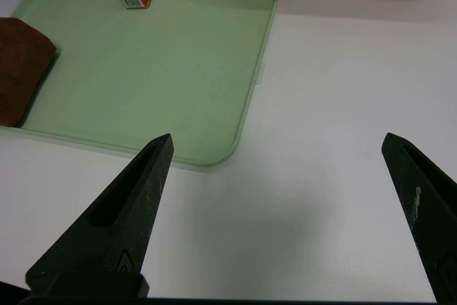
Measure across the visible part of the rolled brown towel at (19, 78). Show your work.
True span ≈ 12.4 cm
Opposite edges: (19, 19), (19, 126)
Span in the image = 126 - 19 = 107 px
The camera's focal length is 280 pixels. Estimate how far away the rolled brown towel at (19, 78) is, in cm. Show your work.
Distance from the camera = focal length × true span / span in the image = 280 × 12.4 / 107 = 32.4 cm
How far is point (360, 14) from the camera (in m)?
0.329
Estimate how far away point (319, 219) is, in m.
0.241
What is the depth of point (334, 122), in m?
0.276
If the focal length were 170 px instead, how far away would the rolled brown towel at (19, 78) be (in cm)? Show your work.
Distance from the camera = focal length × true span / span in the image = 170 × 12.4 / 107 = 19.7 cm
